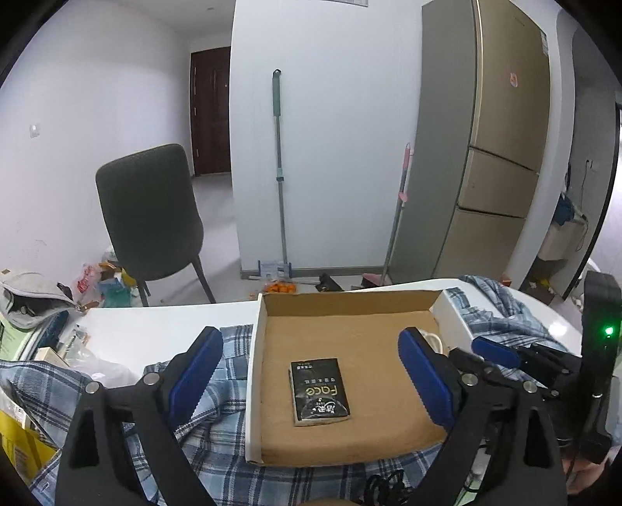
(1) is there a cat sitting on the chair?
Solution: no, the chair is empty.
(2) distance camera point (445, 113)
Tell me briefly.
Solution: 75.7 centimeters, roughly.
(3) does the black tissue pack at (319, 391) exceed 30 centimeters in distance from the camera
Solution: no
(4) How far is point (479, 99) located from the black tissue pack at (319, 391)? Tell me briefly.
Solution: Around 97.5 centimeters, point to point.
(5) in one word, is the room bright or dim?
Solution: bright
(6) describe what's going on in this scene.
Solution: two black robot grippers with blue pads reach over a white table, where an open cardboard box holds a small black packet on top of a plaid cloth. behind the table there's a dark grey chair, a couple of long-handled cleaning tools leaning on a white wall, and a tall fridge. the table is cluttered with bags and other odds and ends on the left.
